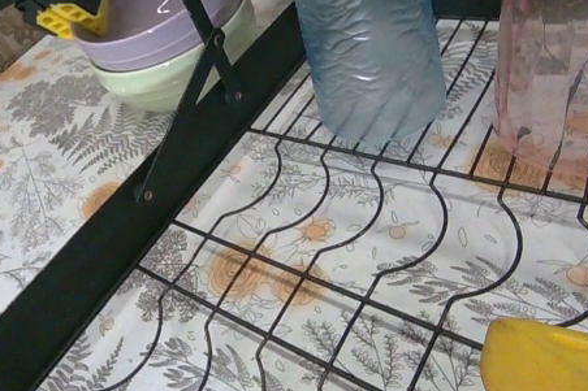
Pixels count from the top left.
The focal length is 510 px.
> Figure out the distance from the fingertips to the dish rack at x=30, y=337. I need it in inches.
8.5 in
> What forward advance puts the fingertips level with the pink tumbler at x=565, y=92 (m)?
0.160 m
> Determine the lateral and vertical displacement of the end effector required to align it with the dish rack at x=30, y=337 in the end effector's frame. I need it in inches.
left by 4.1 in; down by 5.2 in
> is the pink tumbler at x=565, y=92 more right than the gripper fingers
yes
